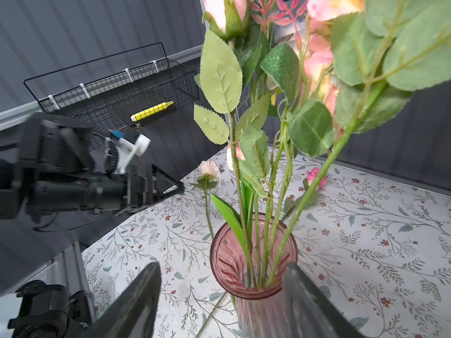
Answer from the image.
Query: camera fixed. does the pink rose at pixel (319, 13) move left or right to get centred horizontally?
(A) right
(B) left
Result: (B)
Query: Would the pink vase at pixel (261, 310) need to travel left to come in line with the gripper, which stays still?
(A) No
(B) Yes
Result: (B)
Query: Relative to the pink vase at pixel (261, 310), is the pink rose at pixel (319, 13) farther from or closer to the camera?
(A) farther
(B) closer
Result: (B)
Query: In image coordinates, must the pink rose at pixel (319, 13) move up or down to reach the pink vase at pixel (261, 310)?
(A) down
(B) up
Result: (A)
